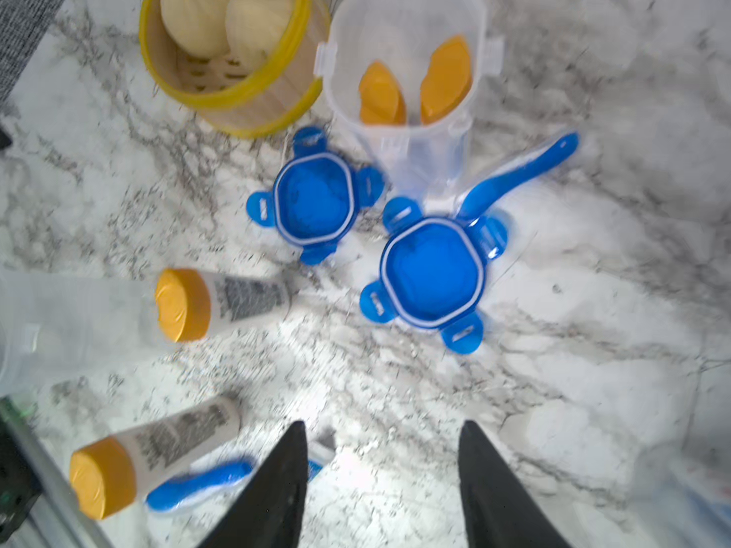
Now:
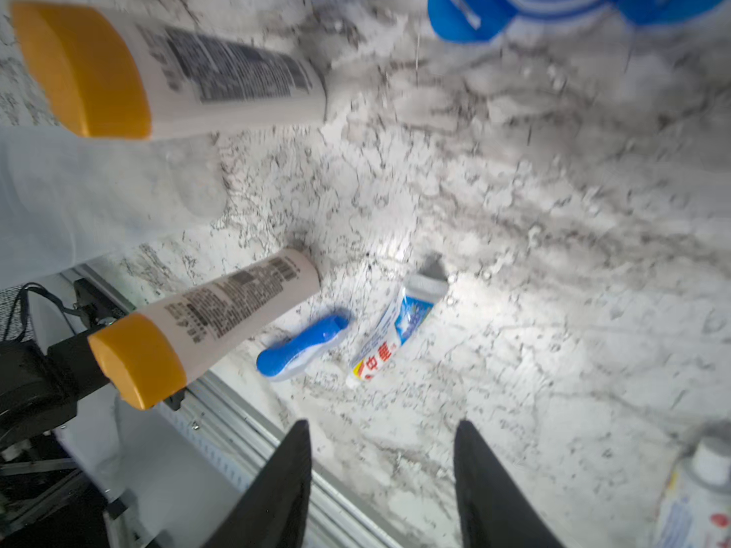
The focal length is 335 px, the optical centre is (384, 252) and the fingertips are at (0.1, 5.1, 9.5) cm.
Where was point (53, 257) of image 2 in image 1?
[58, 372]
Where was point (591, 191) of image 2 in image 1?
[422, 414]
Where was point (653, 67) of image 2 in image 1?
[452, 362]
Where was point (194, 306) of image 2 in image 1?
[154, 438]
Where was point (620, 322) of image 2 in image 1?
[429, 500]
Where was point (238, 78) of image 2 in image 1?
[250, 305]
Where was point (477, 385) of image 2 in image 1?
[338, 539]
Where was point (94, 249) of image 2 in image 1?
[84, 367]
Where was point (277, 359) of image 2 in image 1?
[175, 494]
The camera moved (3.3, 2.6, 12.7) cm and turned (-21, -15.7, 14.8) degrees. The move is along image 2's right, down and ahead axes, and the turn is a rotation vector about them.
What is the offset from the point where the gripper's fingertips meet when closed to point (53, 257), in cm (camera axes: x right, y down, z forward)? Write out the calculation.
In image 1: (58, 372)
Lens distortion: small
With the camera's turn undone = (58, 372) rotated by (21, 15.7, -14.8) degrees = (235, 285)
Disparity in x = 235 - 53 = 182 px
Pixels from centre = 235 - 384 = -149 px
Depth = (focal length × move right - pixels from centre × move ahead) / disparity = (335 × 3.3 - (-149) × 12.7) / 182 = (1105.5 - (-1892.3)) / 182 = 2997.8 / 182 = 16.5 cm
Right of the camera = (x - centre x) × depth / focal length = (53 - 384) × 16.5 / 335 = -16.3 cm
Down from the camera = (y - centre y) × depth / focal length = (257 - 252) × 16.5 / 335 = 0.2 cm
Offset = (right, down, depth) - fingertips = (-16.3, 0.2, 16.5) - (0.1, 5.1, 9.5) = (-16.4, -4.9, 7.0) cm
Between the fingers? no
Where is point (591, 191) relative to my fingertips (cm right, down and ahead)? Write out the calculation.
In image 1: (422, 414)
Lens distortion: small, but non-square pixels can throw off triangulation
Depth by eye ≈ 14.9 cm
Right of the camera ≈ 9.2 cm
Down from the camera ≈ -2.5 cm
Offset = (right, down, depth) - fingertips = (9.2, -2.5, 14.9) - (0.1, 5.1, 9.5) = (9.1, -7.6, 5.4) cm
Between the fingers? no
